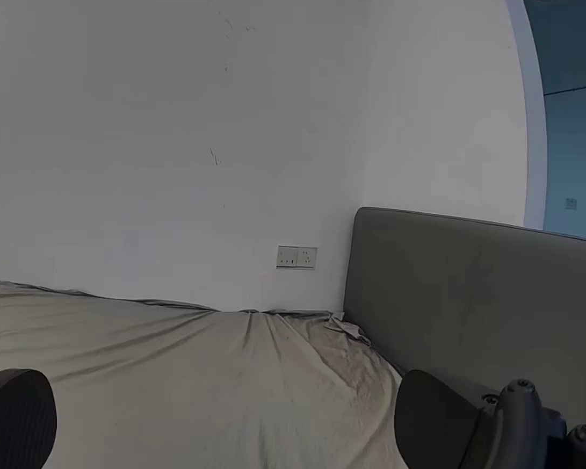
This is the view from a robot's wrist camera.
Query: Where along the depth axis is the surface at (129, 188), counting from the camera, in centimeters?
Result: ~110.7 centimeters
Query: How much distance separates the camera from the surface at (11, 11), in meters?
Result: ~0.767 meters
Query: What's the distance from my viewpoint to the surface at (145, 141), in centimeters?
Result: ~109.8 centimeters
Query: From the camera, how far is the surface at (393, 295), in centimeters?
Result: ~101.2 centimeters
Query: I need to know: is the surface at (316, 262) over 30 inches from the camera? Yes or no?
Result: Yes
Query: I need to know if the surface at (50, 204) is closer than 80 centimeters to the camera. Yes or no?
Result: No
